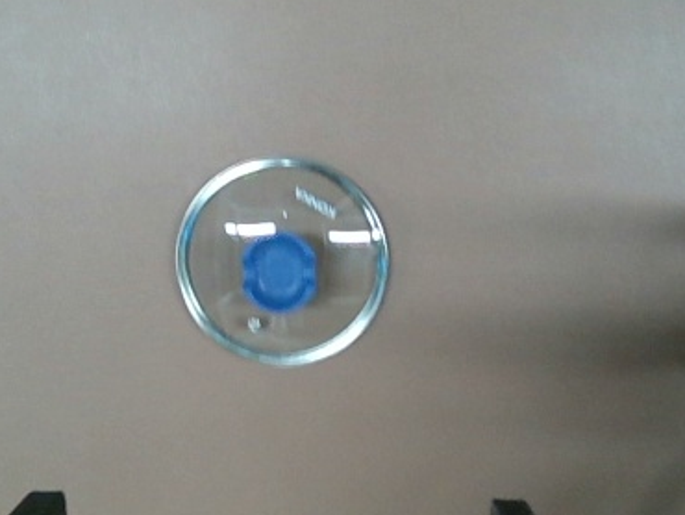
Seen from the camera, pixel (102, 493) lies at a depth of six hundred twenty-four millimetres.
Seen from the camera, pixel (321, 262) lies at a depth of five hundred ninety-four millimetres.
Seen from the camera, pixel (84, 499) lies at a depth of six hundred twenty-five millimetres.
